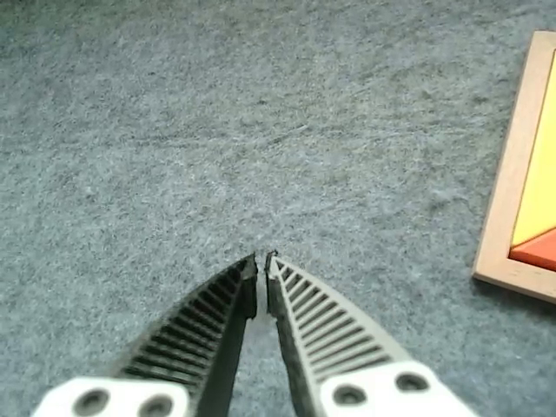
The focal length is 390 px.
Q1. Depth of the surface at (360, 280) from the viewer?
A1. 0.167 metres

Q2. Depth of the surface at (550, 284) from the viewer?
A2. 0.141 metres

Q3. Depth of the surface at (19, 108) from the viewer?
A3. 0.263 metres

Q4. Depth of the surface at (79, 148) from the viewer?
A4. 0.236 metres

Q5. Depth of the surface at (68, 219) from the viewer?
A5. 0.218 metres

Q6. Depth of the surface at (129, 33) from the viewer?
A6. 0.263 metres

